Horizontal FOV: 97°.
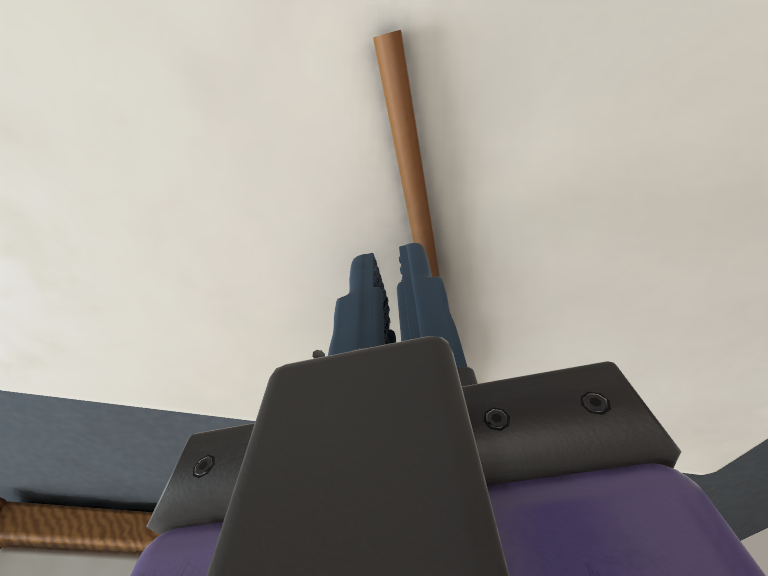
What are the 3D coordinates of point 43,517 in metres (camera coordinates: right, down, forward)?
(-1.783, 1.201, 1.796)

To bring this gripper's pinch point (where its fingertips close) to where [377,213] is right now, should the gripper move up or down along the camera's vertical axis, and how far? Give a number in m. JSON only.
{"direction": "up", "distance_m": 0.036}

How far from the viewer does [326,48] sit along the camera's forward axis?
14.9 centimetres

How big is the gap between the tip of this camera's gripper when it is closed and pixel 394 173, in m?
0.058

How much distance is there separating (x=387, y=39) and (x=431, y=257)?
104mm

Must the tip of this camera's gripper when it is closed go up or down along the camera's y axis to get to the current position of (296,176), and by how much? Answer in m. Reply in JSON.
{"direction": "up", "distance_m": 0.052}

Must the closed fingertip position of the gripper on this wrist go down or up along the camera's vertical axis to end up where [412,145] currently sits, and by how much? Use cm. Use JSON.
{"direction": "up", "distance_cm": 6.1}

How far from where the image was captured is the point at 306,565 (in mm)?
34

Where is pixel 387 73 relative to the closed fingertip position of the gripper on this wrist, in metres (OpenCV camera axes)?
(-0.003, -0.084, -0.013)

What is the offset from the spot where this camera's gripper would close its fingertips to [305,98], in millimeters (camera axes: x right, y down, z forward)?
(-41, -82, 1)

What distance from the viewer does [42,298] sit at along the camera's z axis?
22.2 centimetres

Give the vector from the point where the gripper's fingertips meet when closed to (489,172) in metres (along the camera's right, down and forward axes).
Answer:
(0.051, -0.055, 0.023)

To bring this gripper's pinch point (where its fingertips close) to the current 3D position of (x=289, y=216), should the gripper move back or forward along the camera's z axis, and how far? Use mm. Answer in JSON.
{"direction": "forward", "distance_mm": 35}

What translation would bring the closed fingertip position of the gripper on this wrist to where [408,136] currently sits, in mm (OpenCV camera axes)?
(7, -64, 0)

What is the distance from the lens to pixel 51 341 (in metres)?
0.243

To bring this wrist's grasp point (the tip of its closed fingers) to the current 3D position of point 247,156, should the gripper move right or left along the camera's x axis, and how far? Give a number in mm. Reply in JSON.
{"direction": "left", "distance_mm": 73}

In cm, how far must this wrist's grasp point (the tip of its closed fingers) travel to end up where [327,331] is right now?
10.3

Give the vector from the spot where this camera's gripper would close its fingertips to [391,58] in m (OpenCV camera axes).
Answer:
(-0.001, -0.088, -0.017)
